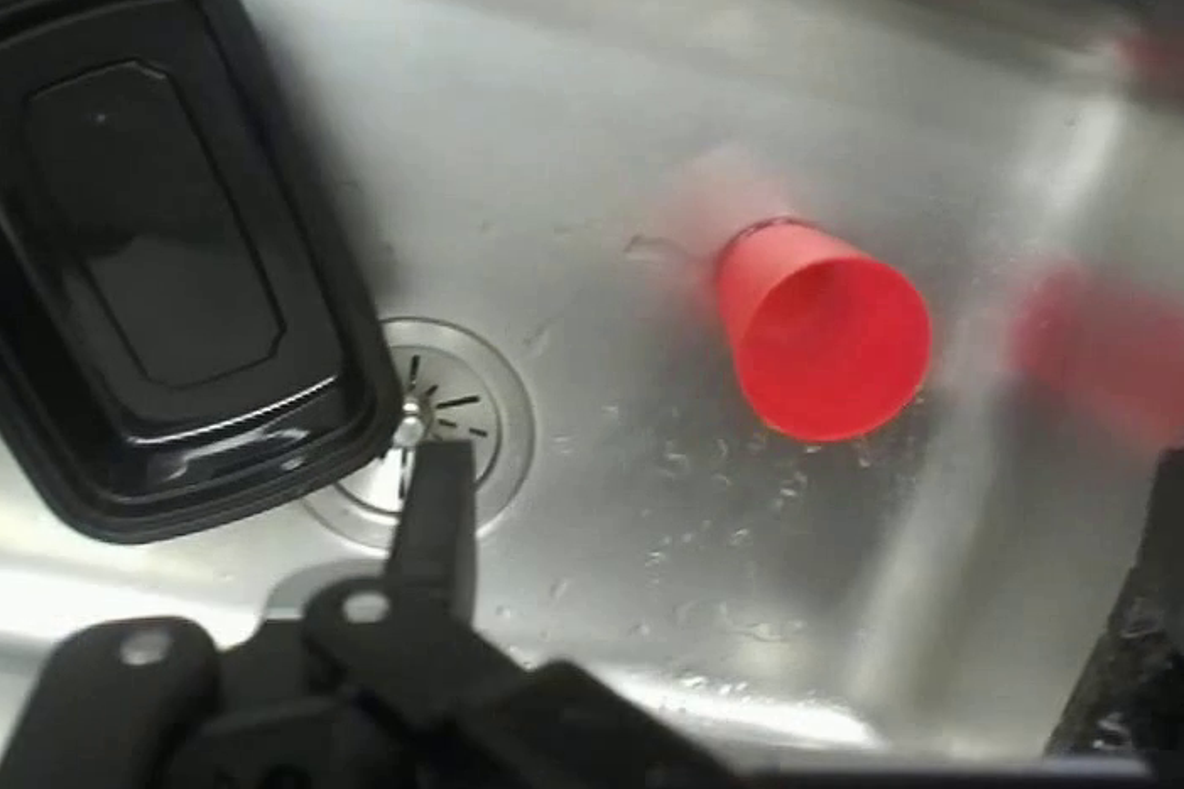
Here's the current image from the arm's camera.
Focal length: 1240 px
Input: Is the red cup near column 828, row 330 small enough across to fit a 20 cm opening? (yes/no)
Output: yes
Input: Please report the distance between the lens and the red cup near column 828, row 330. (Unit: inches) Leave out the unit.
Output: 18.7
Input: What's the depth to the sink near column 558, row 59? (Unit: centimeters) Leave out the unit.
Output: 50.3
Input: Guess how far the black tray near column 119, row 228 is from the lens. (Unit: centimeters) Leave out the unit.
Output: 50.3
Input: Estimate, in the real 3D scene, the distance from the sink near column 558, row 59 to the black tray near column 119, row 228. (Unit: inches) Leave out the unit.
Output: 7.5
